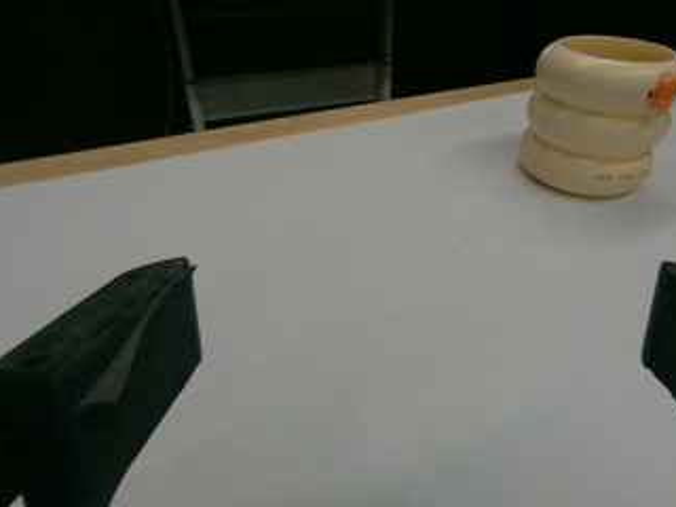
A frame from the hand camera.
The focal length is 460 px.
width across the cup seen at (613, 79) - 96 mm
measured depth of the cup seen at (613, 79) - 297 mm
